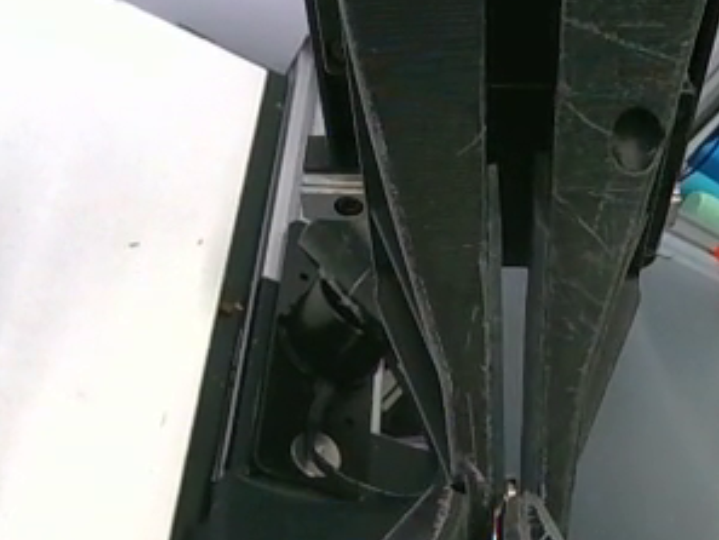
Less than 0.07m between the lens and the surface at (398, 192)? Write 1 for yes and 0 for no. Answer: 0
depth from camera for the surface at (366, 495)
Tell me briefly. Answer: That's 0.551m.
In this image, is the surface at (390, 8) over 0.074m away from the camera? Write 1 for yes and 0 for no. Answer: 1
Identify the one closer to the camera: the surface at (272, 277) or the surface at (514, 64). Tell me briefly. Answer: The surface at (514, 64).
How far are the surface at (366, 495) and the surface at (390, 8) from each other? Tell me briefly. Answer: Around 0.445m.
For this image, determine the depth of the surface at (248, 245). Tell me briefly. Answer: Around 0.645m.
